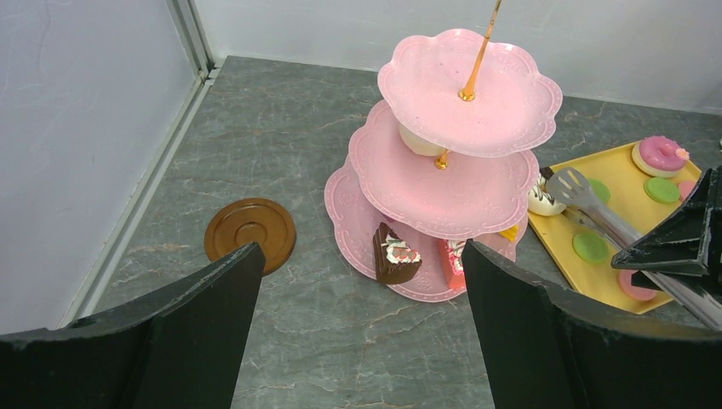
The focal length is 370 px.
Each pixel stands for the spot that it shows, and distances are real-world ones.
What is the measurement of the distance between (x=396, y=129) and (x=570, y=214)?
0.27 meters

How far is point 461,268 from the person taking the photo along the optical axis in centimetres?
40.8

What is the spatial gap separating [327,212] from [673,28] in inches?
23.06

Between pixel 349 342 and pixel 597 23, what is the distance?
58.5cm

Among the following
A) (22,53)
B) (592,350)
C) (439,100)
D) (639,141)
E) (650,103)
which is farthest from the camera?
(650,103)

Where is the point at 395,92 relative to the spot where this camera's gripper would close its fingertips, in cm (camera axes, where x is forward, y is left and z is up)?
(16.2, -2.6, 11.4)

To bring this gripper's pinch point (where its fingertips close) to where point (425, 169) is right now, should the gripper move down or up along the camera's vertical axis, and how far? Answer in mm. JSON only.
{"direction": "up", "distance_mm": 58}

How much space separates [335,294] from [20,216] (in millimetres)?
336

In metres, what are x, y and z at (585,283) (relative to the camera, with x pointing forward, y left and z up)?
(0.452, -0.270, -0.096)

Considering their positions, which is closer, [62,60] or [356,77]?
[62,60]

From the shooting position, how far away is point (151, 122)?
56.2cm

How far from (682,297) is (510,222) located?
0.18 m

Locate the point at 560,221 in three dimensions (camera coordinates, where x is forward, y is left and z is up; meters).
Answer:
(0.500, -0.265, -0.021)

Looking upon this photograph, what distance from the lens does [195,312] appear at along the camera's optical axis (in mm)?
89

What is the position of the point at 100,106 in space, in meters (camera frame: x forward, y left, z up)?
(0.458, 0.336, 0.125)

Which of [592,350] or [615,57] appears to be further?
[615,57]

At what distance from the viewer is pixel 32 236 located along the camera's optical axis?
39.0 cm

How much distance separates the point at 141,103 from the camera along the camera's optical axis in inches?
21.02

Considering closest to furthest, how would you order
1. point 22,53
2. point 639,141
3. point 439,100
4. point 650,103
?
point 439,100, point 22,53, point 639,141, point 650,103

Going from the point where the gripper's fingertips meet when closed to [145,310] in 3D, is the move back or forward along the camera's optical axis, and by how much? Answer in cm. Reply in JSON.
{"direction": "back", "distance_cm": 6.9}

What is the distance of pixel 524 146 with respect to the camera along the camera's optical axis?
0.29 m

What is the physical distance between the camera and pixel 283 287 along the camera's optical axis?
1.409 ft

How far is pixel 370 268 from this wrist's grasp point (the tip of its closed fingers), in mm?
293

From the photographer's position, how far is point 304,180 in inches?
20.35

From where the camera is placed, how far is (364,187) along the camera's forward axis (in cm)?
37.2

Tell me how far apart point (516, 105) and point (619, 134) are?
407 mm

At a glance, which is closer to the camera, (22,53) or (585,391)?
(585,391)
